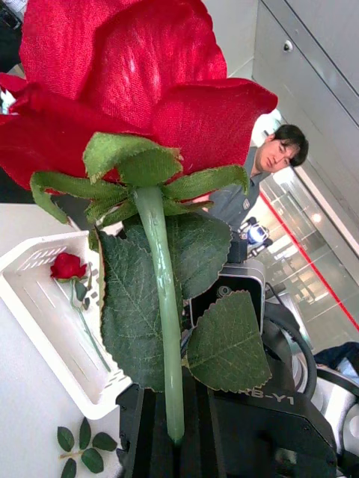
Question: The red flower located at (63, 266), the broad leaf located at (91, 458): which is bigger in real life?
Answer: the red flower

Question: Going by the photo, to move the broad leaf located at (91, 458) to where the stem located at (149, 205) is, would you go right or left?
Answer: right

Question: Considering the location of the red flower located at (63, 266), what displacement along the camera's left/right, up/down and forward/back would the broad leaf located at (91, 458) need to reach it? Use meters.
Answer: left: 0.13 m, up: 0.34 m, forward: 0.20 m

